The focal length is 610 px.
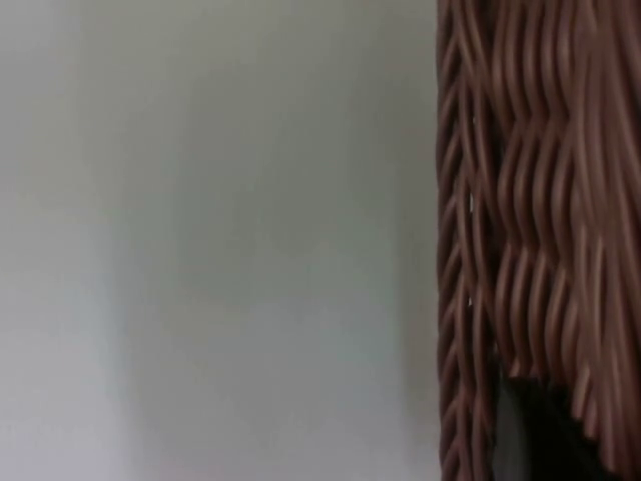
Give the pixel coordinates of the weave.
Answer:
(530, 199)

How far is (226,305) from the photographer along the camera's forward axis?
20.7cm

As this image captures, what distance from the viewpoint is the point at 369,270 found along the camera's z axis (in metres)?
0.233

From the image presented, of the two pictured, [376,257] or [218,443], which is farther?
[376,257]

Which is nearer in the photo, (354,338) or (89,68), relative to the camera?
(89,68)

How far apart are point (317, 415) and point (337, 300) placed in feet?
0.143

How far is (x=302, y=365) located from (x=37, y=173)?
10.8 cm

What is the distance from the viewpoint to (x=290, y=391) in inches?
8.75

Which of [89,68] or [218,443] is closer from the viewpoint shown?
[89,68]

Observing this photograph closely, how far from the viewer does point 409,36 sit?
23.0cm

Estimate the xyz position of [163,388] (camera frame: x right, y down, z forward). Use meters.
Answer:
(-0.052, 0.044, 0.199)

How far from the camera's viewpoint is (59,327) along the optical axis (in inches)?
7.18

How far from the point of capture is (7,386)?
0.177m

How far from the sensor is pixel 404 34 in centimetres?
22.9

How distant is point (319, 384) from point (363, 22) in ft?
0.433

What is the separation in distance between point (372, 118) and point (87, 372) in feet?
0.425

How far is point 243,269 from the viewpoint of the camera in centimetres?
20.8

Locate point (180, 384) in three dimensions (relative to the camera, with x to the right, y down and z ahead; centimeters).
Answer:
(-4.7, 4.3, 20.2)
